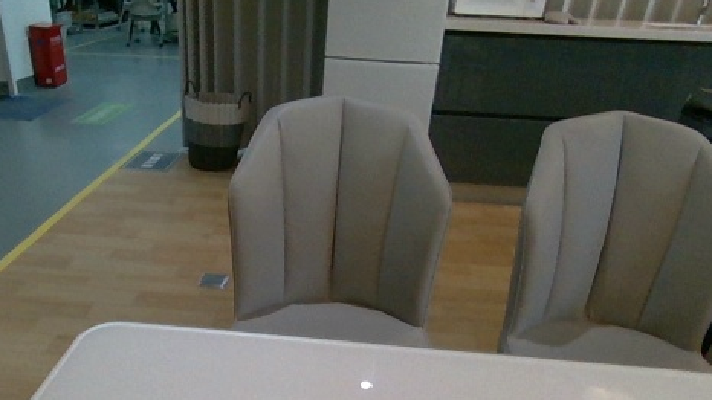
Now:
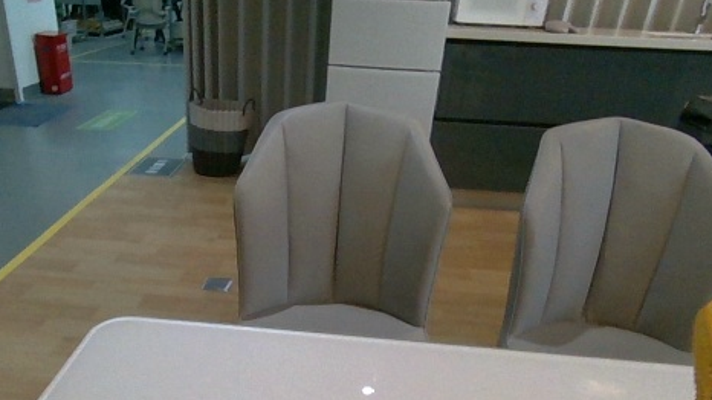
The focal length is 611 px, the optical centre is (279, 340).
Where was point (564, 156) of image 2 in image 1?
[567, 151]
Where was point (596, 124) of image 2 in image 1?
[600, 118]
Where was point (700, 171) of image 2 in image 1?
[706, 167]
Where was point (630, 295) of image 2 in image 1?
[633, 293]
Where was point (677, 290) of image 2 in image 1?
[682, 289]
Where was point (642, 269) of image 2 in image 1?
[646, 267]
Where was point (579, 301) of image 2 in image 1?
[582, 300]
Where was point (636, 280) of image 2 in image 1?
[639, 278]
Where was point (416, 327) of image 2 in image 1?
[415, 326]
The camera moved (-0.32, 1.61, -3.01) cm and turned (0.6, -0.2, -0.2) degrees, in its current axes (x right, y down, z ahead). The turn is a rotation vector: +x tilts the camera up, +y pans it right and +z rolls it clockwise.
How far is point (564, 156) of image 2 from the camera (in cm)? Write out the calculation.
Match in image 1: (567, 151)
Lens distortion: small
Without the rotation = (567, 151) rotated by (-0.6, 0.2, 0.2) degrees = (569, 159)
Shift in x = 569 - 564 = 5 px, too small to triangulate
Depth ≈ 130.7 cm
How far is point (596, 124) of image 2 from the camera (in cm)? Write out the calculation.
Match in image 1: (600, 118)
Lens distortion: small
Without the rotation = (600, 118) rotated by (-0.6, 0.2, 0.2) degrees = (602, 126)
Shift in x = 602 - 596 = 6 px, too small to triangulate
Depth ≈ 133.3 cm
